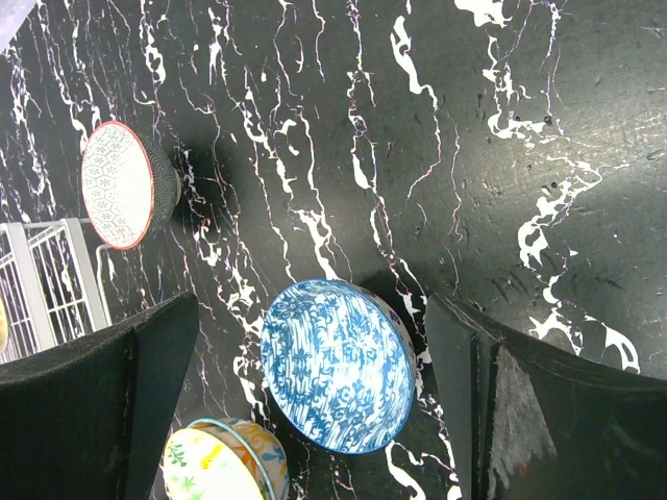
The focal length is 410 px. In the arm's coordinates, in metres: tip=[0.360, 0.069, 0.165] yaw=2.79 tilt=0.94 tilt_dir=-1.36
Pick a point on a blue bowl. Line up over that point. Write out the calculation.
Blue bowl: pixel (339, 365)
Spot straight below the gripper: (449, 256)
Offset right in the picture ≈ -0.079 m
Offset up in the picture ≈ -0.090 m
Picture right, in the arm's axes = (cos(yaw), sin(yaw)) = (cos(2.79), sin(2.79)) = (-0.939, 0.344)
Picture up, in the arm's axes = (-sin(yaw), cos(yaw)) = (-0.344, -0.939)
Move = offset right · picture right + offset up · picture up = -0.079 · (-0.939, 0.344) + (-0.090) · (-0.344, -0.939) = (0.105, 0.057) m
New position = tip + move = (0.360, 0.069) + (0.105, 0.057) = (0.465, 0.126) m
Length of the move = √(0.105² + 0.057²) = 0.119 m
Lined up before the move (within 0.02 m)? 0.119 ≥ 0.02, so no
